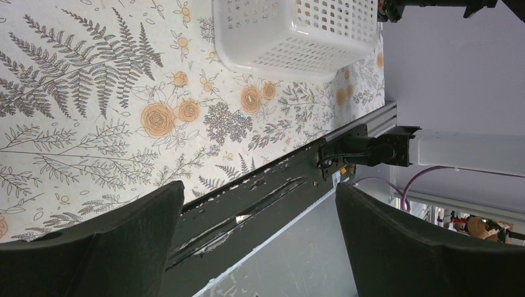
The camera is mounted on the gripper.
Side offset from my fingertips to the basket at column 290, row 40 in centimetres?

right by 3.4 centimetres

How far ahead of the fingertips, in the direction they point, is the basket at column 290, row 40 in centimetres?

22.4 centimetres

